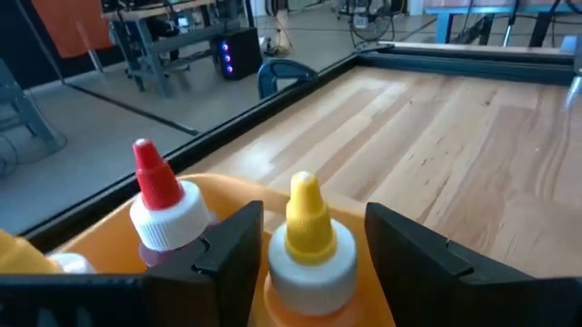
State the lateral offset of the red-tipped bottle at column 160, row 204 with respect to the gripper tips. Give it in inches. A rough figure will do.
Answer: Best guess: 2 in to the left.
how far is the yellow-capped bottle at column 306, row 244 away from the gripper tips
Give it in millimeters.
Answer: I estimate 30 mm.
